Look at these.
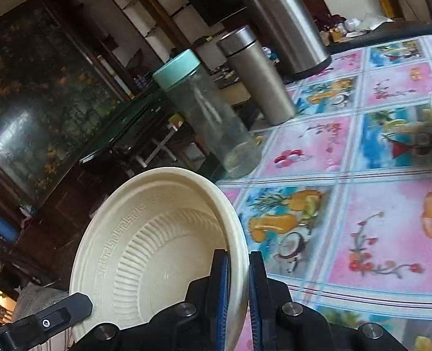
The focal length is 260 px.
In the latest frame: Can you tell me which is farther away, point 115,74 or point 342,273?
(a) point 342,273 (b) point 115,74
(b) point 115,74
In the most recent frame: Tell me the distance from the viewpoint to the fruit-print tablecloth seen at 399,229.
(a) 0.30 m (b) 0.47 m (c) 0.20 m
(c) 0.20 m
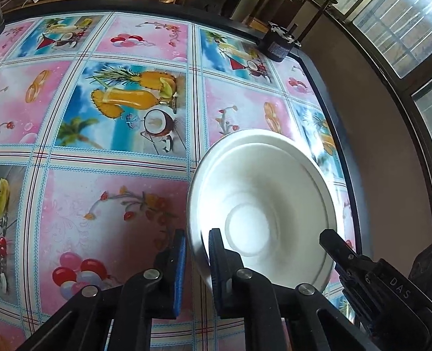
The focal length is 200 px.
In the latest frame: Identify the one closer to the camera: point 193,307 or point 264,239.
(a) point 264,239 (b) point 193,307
(b) point 193,307
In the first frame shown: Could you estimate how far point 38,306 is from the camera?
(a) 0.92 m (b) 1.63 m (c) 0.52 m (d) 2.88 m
(a) 0.92 m
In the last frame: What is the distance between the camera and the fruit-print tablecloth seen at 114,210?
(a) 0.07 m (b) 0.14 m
(b) 0.14 m
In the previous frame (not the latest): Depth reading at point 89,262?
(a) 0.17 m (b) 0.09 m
(a) 0.17 m
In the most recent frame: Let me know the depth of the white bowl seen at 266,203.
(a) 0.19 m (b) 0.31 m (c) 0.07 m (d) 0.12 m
(a) 0.19 m
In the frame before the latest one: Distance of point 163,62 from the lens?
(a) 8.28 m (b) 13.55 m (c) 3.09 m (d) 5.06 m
(c) 3.09 m
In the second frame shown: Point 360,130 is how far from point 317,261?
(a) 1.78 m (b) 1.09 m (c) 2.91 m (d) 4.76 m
(b) 1.09 m
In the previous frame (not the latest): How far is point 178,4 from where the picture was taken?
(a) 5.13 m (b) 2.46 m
(b) 2.46 m
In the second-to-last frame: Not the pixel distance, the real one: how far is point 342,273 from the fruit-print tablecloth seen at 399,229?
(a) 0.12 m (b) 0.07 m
(b) 0.07 m
